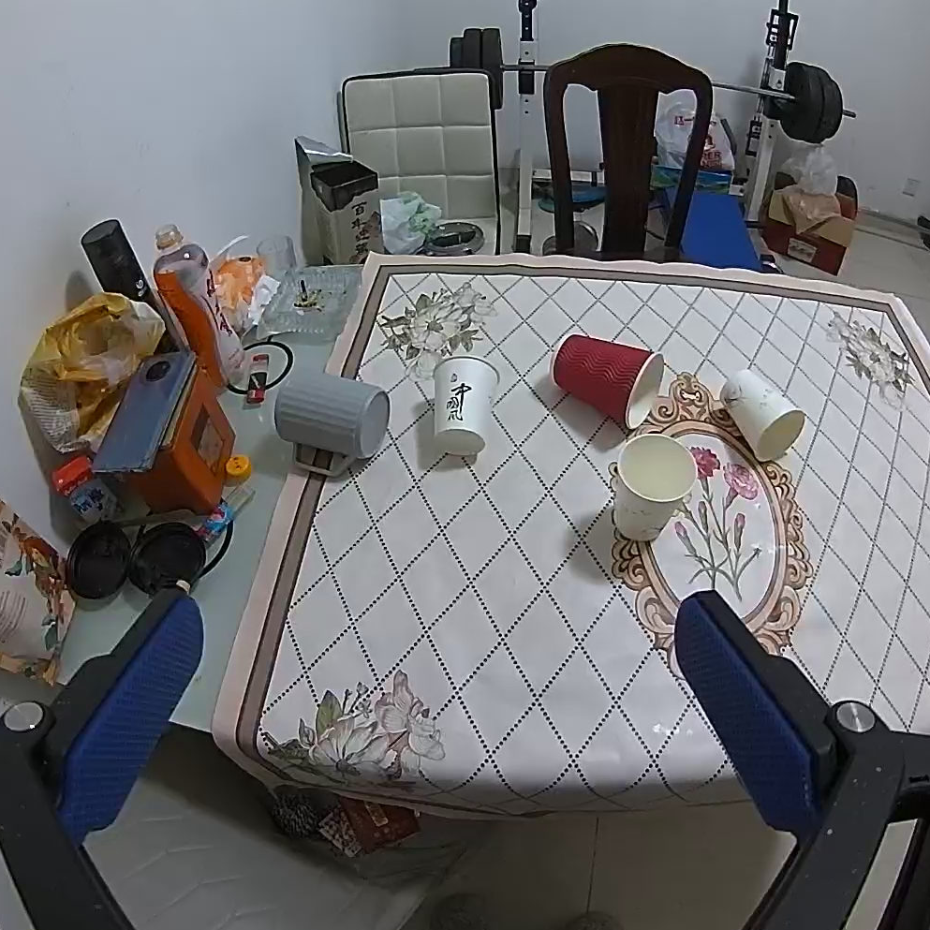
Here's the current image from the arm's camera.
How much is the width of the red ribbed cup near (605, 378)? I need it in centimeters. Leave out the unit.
7.7

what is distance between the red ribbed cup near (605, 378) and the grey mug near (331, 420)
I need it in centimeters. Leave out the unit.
29.4

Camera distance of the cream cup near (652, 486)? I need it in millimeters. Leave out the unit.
479

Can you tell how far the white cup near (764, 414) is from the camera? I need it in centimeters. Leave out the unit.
54.7

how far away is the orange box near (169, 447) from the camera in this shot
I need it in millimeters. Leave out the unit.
517

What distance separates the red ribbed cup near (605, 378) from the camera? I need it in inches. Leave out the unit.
23.5

